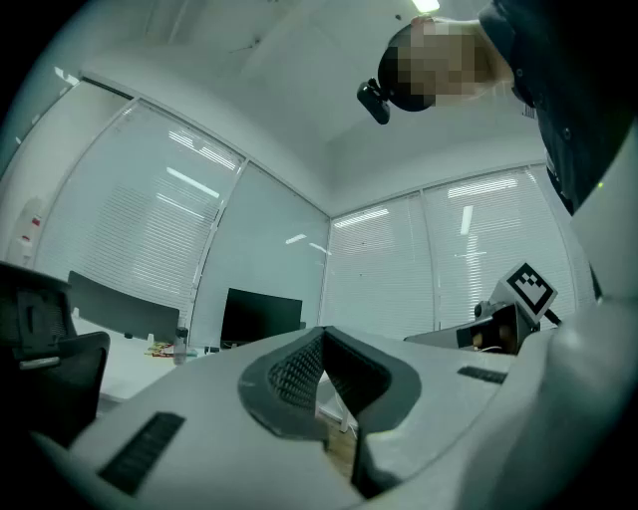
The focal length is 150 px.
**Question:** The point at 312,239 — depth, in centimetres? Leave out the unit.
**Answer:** 178

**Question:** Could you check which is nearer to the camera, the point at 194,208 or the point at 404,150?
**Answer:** point at 194,208

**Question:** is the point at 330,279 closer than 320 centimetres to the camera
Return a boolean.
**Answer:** true

